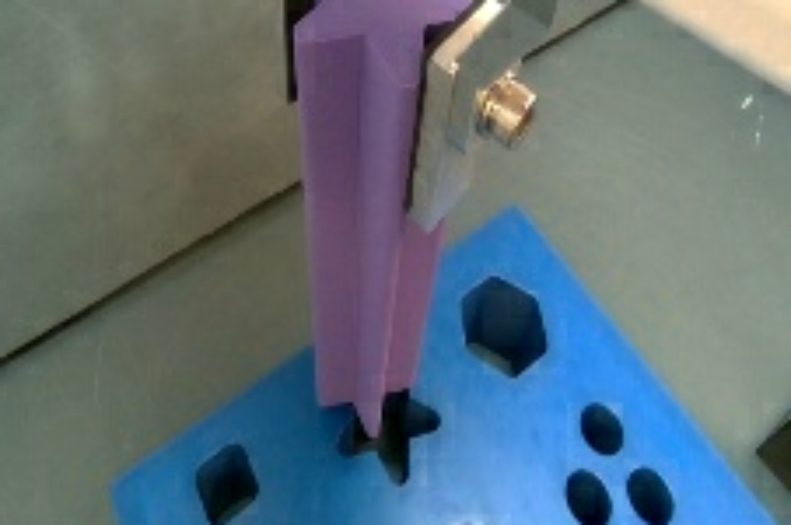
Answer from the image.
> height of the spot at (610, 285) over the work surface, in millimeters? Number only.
0
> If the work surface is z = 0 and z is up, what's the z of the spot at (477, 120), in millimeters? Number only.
200
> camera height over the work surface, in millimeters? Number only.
276
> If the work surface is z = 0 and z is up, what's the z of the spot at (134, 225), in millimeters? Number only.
25
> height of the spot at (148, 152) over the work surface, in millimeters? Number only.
46
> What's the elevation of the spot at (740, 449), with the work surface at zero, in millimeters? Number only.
0
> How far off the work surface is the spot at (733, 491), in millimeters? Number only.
50
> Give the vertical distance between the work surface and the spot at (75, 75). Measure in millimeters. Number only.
80
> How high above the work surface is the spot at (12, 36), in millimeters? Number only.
98
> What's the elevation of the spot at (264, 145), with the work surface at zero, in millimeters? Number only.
29
